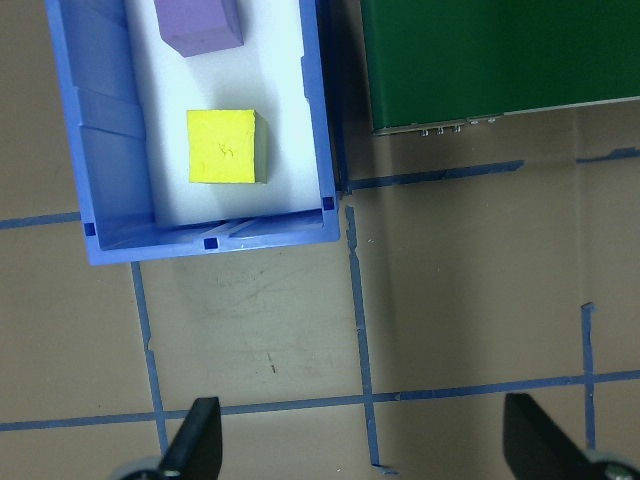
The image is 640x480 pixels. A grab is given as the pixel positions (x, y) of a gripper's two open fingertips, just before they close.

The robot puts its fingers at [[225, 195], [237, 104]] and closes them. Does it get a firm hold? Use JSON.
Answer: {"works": true}

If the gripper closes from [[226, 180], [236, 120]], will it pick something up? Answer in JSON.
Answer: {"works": false, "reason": "too_narrow"}

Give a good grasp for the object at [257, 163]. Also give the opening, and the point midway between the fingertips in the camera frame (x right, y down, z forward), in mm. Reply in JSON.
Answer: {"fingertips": [[222, 101], [239, 196]], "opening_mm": 89, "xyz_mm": [-87, -86, 436]}

